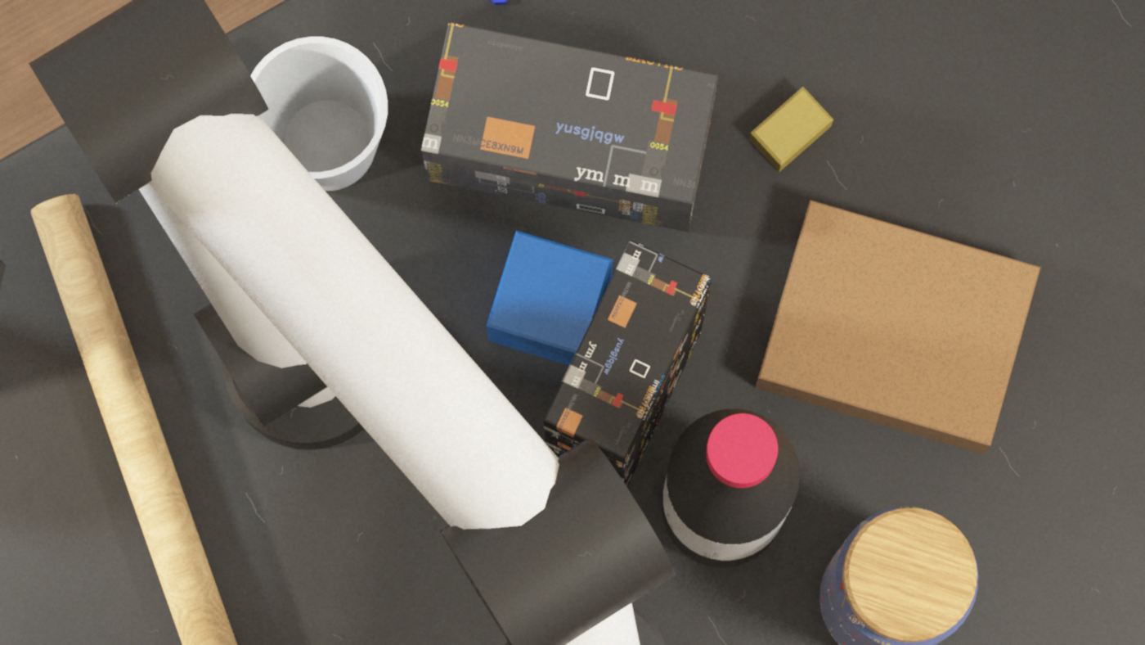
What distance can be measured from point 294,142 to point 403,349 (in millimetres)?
463

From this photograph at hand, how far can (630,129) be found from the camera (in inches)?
65.92

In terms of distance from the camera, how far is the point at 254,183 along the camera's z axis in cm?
129.3

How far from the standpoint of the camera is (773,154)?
1.73m

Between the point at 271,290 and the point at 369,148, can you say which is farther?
the point at 369,148

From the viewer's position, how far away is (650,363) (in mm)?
1569

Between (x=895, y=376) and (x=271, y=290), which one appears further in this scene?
(x=895, y=376)

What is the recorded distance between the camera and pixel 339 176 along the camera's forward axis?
5.501 feet

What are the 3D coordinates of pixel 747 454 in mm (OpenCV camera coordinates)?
(75, 56, 1491)

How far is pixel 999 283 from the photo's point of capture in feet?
5.58

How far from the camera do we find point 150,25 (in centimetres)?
128.7

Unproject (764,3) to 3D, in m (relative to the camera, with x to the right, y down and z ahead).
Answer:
(0.097, -0.161, 1.760)

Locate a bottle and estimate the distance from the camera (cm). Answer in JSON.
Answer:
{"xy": [729, 487], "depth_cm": 151.4}

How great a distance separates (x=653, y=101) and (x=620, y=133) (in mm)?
23

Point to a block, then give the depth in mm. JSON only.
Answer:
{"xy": [791, 129], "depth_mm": 1730}

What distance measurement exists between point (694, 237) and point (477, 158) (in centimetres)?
13.2

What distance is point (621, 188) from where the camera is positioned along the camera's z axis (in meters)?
1.67

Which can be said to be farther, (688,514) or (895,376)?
(895,376)

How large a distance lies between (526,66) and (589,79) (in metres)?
0.03
